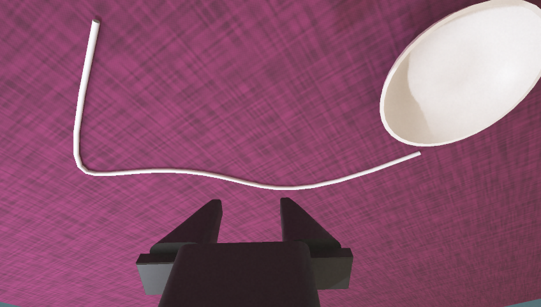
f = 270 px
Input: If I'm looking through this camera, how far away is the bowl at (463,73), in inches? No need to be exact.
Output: 9
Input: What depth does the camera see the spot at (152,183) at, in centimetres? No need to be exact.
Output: 29
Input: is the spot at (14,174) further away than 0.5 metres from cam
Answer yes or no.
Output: no
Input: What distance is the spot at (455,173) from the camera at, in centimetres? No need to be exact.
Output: 31
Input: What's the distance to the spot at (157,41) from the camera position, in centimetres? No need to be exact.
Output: 19
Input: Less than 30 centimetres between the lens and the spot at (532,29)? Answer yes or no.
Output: yes
